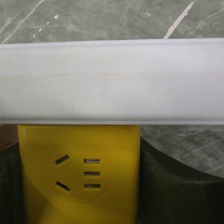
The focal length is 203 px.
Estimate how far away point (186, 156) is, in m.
0.17
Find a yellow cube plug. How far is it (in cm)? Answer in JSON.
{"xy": [78, 186], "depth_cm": 8.6}
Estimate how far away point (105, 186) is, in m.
0.09
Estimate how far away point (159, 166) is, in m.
0.08
